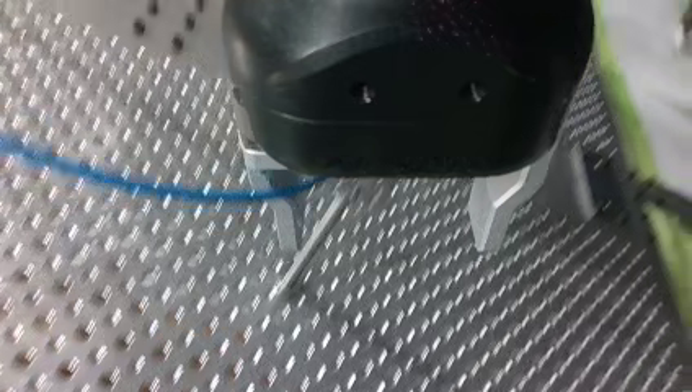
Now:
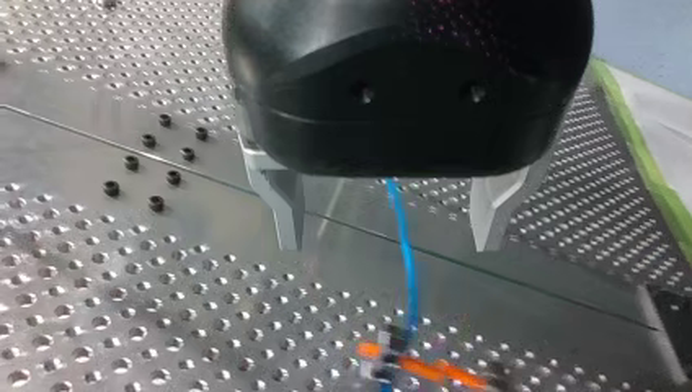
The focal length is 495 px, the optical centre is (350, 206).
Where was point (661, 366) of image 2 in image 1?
[579, 205]
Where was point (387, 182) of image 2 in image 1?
hidden
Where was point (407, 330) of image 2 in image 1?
hidden
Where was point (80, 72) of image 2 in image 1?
out of view
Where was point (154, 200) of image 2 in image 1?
[173, 44]
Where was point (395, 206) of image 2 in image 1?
hidden
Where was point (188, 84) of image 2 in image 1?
out of view
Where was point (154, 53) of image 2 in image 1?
out of view
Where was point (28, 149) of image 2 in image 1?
out of view
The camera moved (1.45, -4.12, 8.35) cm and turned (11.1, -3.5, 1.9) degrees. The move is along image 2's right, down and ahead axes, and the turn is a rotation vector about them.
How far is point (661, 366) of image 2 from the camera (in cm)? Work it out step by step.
In image 1: (579, 205)
Lens distortion: small
With the camera's turn undone = (579, 205) rotated by (-11.1, 3.5, -1.9) degrees = (623, 295)
Shift in y = 295 - 366 = -71 px
Pixels from centre = 295 - 206 = 89 px
Depth = (focal length × move down - pixels from centre × move ahead) / shift = (495 × (-4.12) - 89 × 8.35) / (-71) = (-2039.4 - 743.15) / (-71) = -2782.55 / (-71) = 39.2 cm
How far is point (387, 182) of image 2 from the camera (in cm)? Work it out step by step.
In image 1: hidden, so can't triangulate
Depth ≈ 45.1 cm
